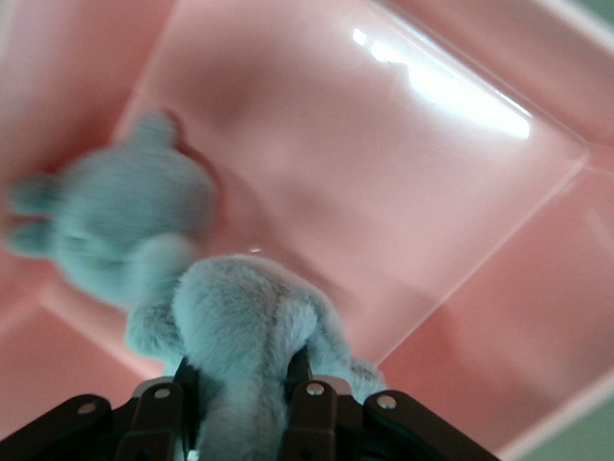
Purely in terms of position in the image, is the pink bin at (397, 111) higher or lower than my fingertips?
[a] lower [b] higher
b
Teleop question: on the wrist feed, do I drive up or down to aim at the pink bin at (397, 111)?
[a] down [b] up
b
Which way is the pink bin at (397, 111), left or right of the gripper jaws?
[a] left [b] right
b
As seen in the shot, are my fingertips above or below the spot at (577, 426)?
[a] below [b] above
b
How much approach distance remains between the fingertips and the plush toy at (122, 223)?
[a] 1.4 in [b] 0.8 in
a
